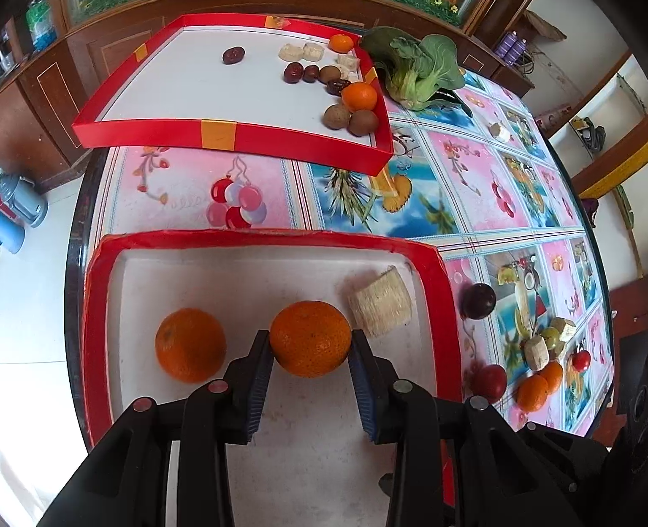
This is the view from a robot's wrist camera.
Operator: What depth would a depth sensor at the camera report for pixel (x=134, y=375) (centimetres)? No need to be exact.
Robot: Around 11 cm
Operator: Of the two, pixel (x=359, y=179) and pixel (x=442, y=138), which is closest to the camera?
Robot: Pixel (x=359, y=179)
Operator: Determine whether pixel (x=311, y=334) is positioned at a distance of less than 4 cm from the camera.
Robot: Nope
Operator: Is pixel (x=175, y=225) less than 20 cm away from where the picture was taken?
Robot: Yep
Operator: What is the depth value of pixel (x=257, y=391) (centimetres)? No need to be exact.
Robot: Around 8 cm
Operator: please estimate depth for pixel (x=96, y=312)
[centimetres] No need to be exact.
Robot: Around 9 cm
